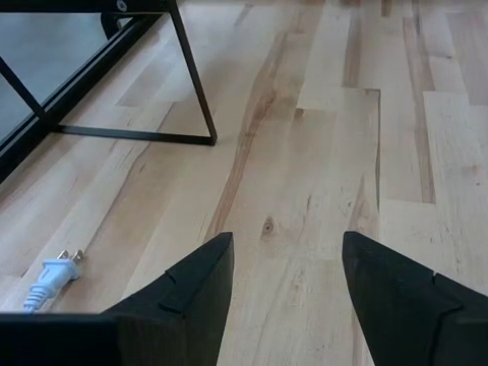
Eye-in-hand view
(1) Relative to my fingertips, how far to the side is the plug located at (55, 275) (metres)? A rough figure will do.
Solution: left by 0.16 m
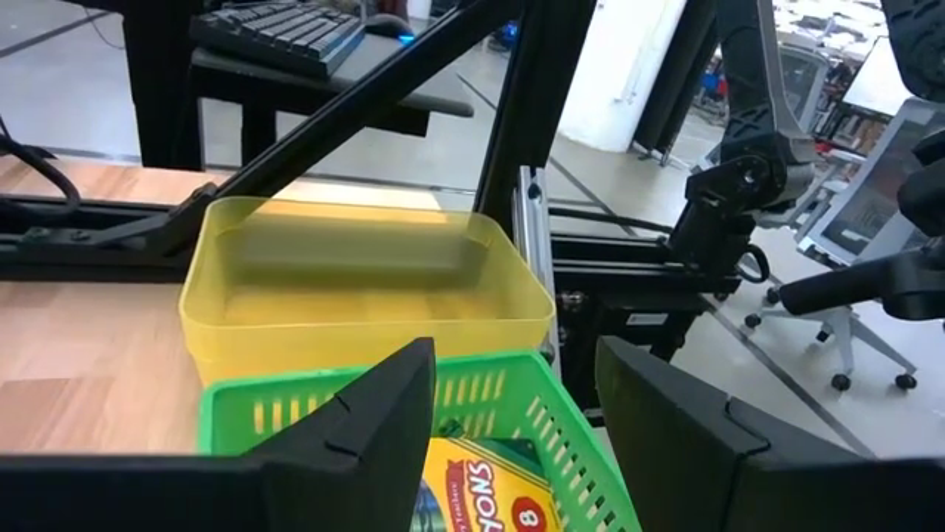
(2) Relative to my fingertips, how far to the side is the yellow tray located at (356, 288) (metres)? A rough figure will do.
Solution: left by 0.10 m
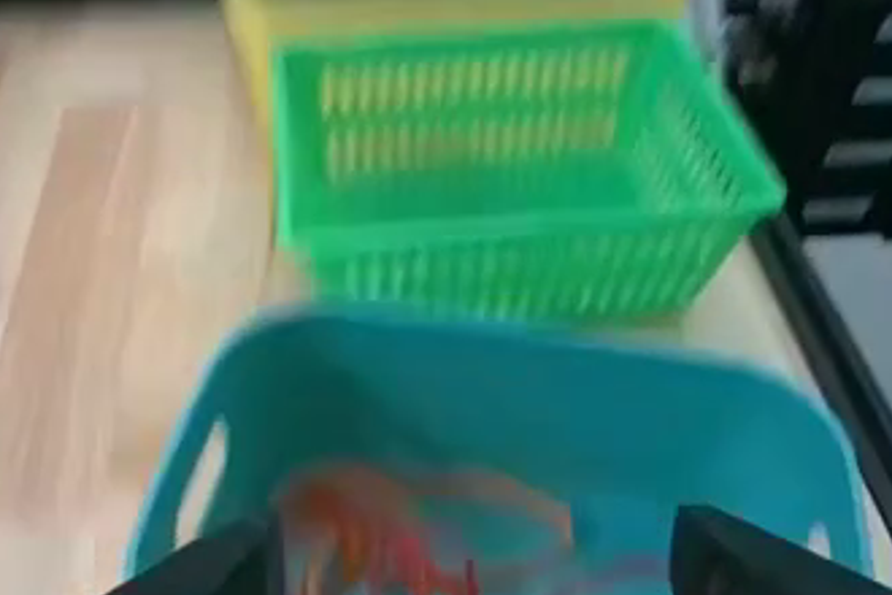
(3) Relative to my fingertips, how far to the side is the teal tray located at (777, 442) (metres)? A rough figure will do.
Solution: right by 0.08 m
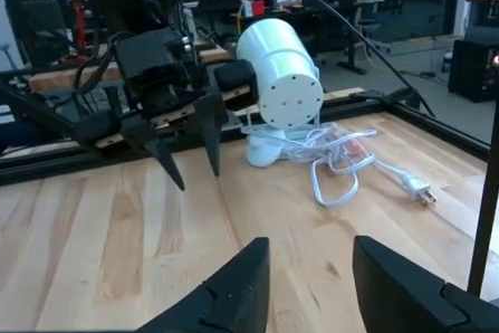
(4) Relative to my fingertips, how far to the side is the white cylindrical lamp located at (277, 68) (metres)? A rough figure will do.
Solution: left by 0.02 m
